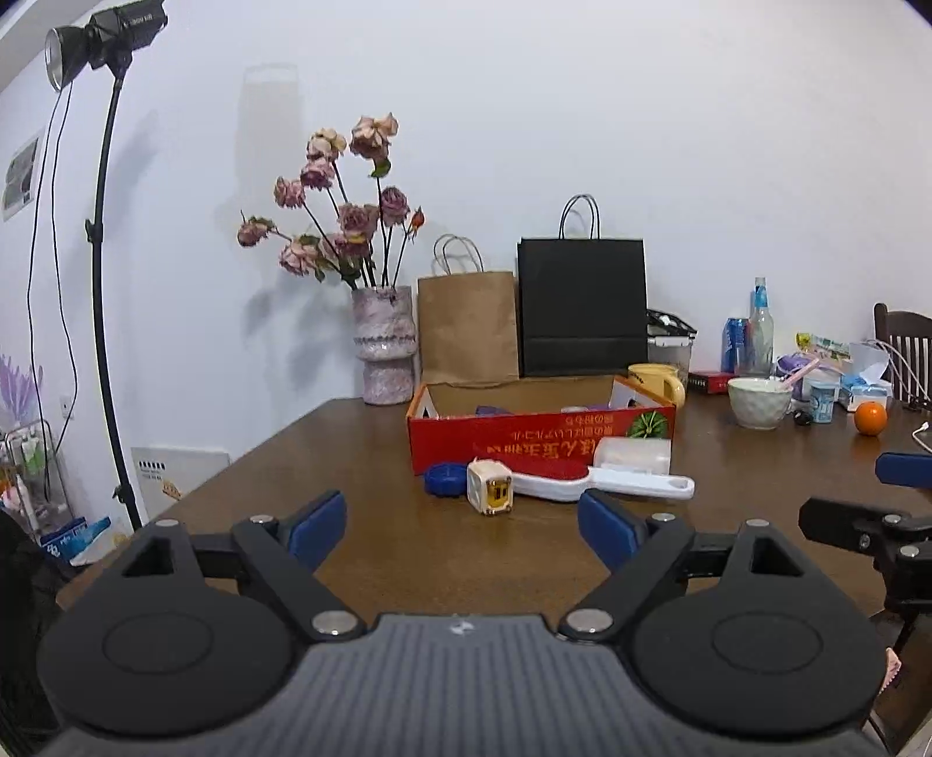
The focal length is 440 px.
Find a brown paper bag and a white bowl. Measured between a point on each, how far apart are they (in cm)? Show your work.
Brown paper bag: pixel (467, 319), depth ≈ 88.6 cm
White bowl: pixel (758, 400), depth ≈ 56.1 cm
Offset across the image ≈ 47.6 cm
Depth offset = 88.6 − 56.1 = 32.5 cm
Straight-line distance = √(offset across the image² + depth offset²) = √(47.6² + 32.5²) = 57.6 cm
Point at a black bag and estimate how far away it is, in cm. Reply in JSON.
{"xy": [581, 290], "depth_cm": 81.3}
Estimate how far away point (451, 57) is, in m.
0.828
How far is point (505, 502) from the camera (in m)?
0.404
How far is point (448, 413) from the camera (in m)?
0.719
